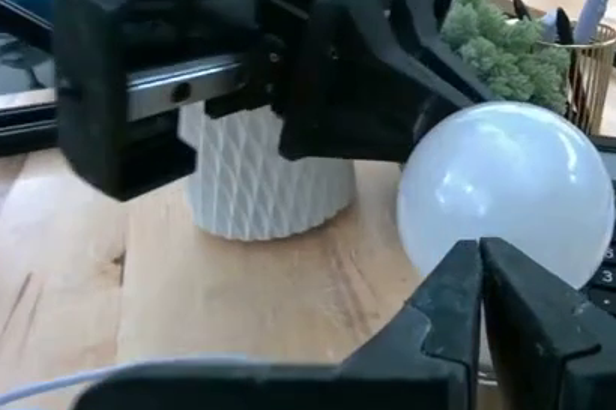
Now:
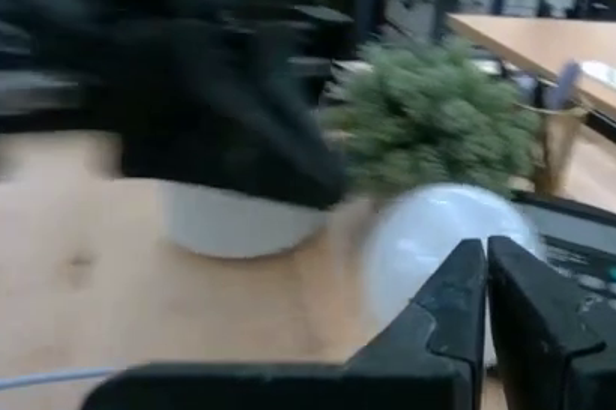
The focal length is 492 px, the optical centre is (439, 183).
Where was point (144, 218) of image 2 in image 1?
[174, 212]
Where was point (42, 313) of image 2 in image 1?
[83, 313]
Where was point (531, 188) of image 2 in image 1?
hidden
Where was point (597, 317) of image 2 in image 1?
on the gripper
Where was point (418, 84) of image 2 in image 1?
hidden
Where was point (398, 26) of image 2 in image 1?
hidden
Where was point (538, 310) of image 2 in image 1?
on the gripper
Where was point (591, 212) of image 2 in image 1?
out of view
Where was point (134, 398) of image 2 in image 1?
on the gripper
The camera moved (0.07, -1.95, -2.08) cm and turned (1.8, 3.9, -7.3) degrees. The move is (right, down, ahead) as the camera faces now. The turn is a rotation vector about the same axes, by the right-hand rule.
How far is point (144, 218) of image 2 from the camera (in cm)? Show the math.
In image 1: (174, 212)
Lens distortion: small
With the camera's turn undone = (174, 212) rotated by (-1.8, -3.9, 7.3) degrees = (126, 191)
Parallax in y = 191 - 218 = -27 px
Pixels from centre = 191 - 183 = 8 px
Depth = (focal length * move down - pixels from centre * move ahead) / parallax = (492 * (-1.95) - 8 * (-2.08)) / (-27) = (-959.4 - (-16.64)) / (-27) = -942.76 / (-27) = 34.9 cm
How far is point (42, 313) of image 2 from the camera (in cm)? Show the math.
In image 1: (83, 313)
Lens distortion: small
With the camera's turn undone = (83, 313) rotated by (-1.8, -3.9, 7.3) degrees = (10, 286)
Parallax in x = 10 - 42 = -32 px
Pixels from centre = 10 - 439 = -429 px
Depth = (focal length * move right - pixels from centre * move ahead) / parallax = (492 * 0.07 - (-429) * (-2.08)) / (-32) = (34.44 - 892.32) / (-32) = -857.88 / (-32) = 26.8 cm
